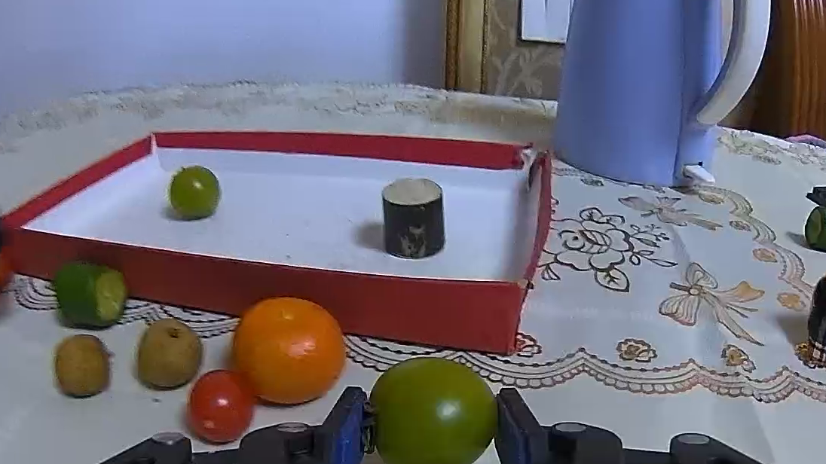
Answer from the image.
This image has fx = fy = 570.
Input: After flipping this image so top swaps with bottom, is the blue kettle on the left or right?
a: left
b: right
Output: b: right
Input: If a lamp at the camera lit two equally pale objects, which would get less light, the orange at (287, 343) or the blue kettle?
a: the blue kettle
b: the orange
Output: a: the blue kettle
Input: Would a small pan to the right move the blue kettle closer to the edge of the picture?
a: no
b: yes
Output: a: no
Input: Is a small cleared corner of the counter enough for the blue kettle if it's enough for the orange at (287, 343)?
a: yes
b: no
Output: b: no
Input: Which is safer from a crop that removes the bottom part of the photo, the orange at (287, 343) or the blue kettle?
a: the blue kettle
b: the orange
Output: a: the blue kettle
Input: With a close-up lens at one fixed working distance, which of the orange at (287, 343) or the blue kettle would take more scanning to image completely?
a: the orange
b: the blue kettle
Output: b: the blue kettle
